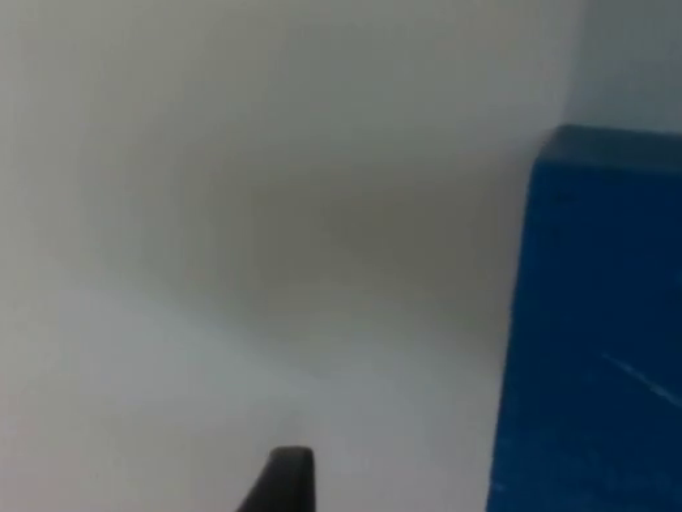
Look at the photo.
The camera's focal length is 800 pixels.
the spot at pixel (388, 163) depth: 13.8 cm
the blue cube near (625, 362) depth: 8.5 cm
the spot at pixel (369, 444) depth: 15.2 cm
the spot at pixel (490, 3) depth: 12.7 cm
